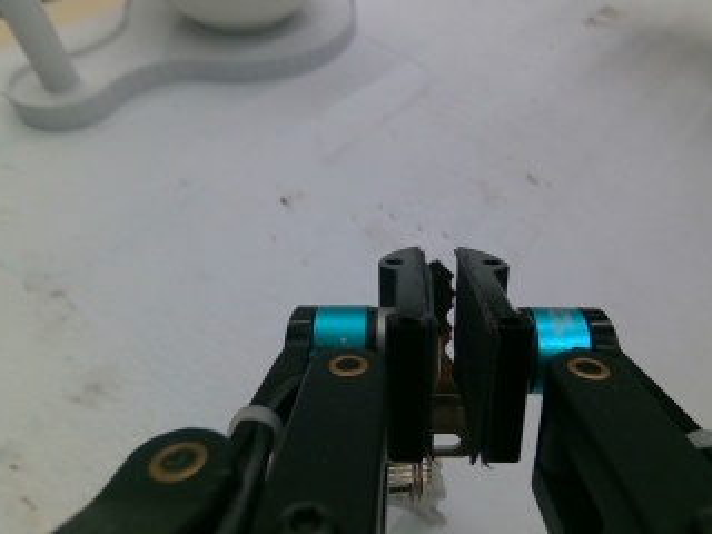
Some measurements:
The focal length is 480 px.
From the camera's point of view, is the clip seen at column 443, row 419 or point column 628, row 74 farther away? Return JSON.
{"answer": "point column 628, row 74"}
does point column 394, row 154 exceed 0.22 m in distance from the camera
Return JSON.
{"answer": true}
